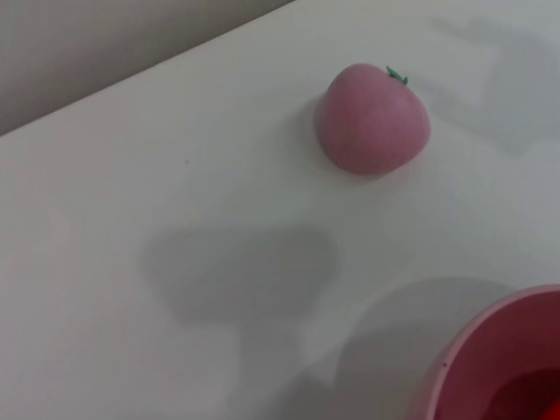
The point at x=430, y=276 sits 28.3 centimeters from the camera.
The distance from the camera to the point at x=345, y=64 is 35.6 centimeters.
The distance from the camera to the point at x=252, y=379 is 25.7 centimeters.
